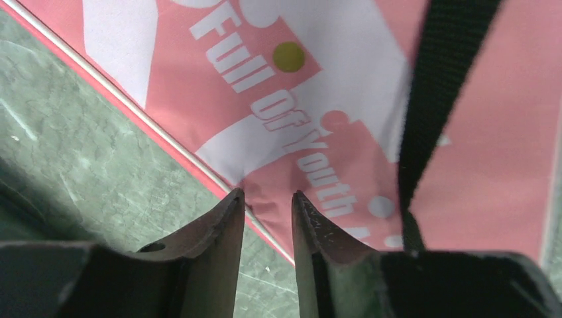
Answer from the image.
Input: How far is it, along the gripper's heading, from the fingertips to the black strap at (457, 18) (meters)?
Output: Roughly 0.03 meters.
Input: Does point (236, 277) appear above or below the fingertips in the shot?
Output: Below.
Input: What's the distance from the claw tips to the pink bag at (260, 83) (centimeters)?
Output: Roughly 6 centimeters.
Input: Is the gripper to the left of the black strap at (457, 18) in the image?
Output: Yes.
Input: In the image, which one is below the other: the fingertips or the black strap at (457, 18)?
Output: The fingertips.
